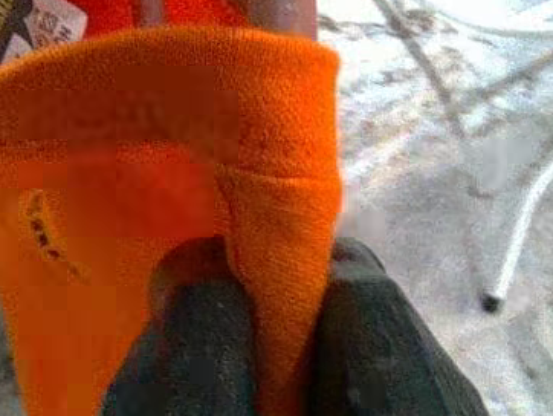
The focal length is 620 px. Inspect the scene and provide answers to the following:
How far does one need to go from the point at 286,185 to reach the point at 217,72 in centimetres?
1.4

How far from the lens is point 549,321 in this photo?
109.0 cm

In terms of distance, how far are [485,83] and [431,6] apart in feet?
0.62

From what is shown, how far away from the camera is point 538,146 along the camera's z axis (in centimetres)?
112.9

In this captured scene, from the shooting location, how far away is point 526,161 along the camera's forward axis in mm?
1110

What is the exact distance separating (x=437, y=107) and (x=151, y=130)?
1.01 meters

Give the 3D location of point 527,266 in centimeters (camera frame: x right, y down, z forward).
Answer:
(41.7, 10.0, 108.0)

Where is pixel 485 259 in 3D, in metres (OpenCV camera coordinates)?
(0.334, 0.084, 1.038)

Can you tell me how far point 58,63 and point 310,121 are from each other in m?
0.03

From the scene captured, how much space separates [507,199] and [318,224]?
1077 mm

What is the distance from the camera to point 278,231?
6.8 cm

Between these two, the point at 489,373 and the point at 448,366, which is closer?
the point at 448,366

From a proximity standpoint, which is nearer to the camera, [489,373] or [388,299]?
[388,299]

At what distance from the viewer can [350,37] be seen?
0.97 m

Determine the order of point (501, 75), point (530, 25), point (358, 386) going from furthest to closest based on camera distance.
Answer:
point (501, 75)
point (530, 25)
point (358, 386)

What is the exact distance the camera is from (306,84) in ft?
0.21

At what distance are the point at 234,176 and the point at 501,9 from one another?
1.18m

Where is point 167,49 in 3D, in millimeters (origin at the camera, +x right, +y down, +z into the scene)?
(-11, -16, 64)

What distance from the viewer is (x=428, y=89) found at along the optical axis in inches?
40.52

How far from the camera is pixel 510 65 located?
112.5cm

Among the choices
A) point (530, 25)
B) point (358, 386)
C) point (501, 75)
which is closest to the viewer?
point (358, 386)

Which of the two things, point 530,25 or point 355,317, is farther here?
point 530,25

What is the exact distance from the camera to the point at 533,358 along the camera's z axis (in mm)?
1062
